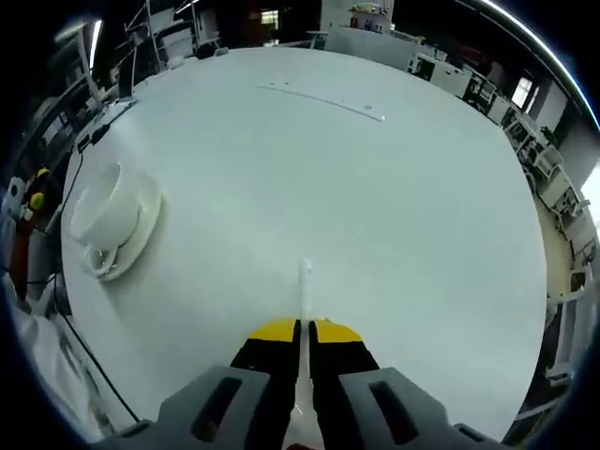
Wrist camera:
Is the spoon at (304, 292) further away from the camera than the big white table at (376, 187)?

No

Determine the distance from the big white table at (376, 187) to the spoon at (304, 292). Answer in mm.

140mm

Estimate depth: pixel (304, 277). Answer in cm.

16.3cm

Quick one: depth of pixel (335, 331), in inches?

3.7in

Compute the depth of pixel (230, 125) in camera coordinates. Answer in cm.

28.1cm

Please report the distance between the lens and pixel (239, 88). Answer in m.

0.373m

